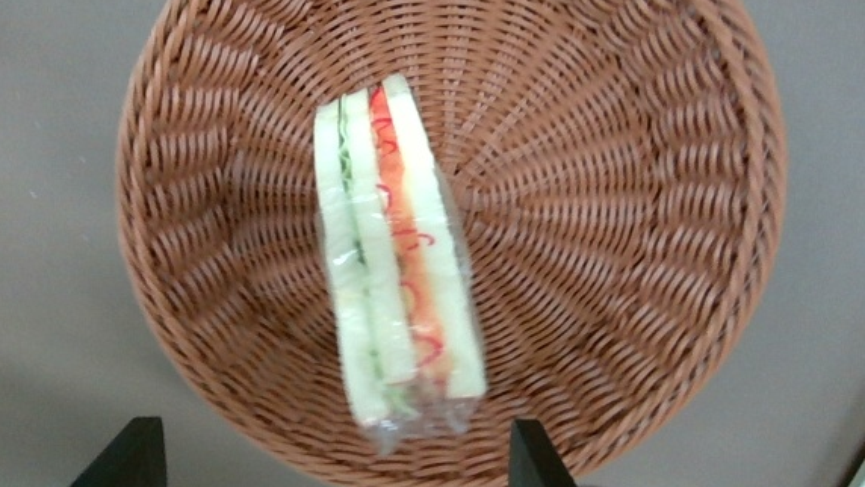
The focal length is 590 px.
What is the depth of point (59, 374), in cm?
34.7
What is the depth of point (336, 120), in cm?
26.2
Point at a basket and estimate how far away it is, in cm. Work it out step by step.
Position in the image: (578, 50)
Endpoints: (118, 186), (784, 186)
Size in pixels = 784 - 118 = 666 px
Actual size ~ 28.8 cm
Distance from the camera = focal length * actual size / size in pixels = 590 * 28.8 / 666 = 25.5 cm
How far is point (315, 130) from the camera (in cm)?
26.4
